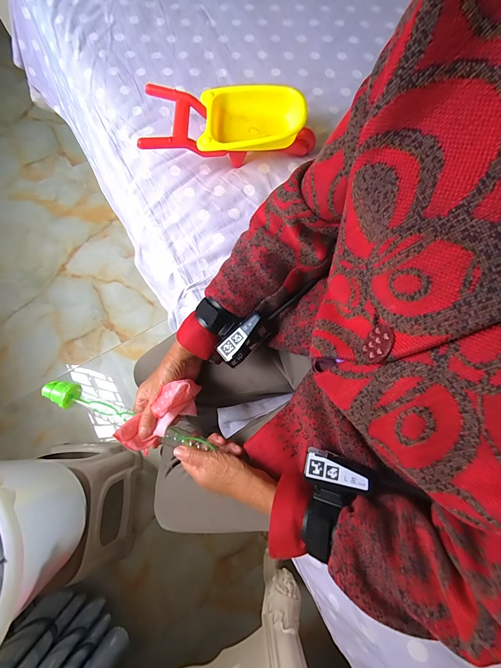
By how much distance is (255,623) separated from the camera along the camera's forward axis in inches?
32.68

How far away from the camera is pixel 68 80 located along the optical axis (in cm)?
65.0

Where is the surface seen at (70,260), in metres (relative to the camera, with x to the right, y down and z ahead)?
(-0.641, -0.263, 1.076)

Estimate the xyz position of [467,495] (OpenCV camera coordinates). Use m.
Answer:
(0.133, 0.099, 0.185)

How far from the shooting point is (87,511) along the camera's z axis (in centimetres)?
66.1

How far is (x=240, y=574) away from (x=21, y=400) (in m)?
0.829

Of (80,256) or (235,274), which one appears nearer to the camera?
(235,274)

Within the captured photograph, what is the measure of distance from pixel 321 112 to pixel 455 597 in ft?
2.453

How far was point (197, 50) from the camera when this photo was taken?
643 mm

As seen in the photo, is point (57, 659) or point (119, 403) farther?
point (119, 403)

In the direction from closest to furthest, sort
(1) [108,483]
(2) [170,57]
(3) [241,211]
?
(3) [241,211] < (2) [170,57] < (1) [108,483]

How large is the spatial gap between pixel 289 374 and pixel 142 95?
2.021 feet

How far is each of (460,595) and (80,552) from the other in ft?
2.313

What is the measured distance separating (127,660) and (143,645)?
4.2 centimetres

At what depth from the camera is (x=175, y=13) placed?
2.180 ft

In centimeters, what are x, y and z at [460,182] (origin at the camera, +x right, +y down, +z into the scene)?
(11.2, -8.1, 16.1)

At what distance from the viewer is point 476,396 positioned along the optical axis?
16.9 centimetres

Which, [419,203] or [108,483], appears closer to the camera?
[419,203]

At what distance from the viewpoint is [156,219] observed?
21.91 inches

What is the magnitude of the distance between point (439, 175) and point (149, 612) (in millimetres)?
1111

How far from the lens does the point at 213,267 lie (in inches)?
21.01

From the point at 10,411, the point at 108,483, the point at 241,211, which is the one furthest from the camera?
the point at 10,411

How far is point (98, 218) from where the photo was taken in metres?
1.120
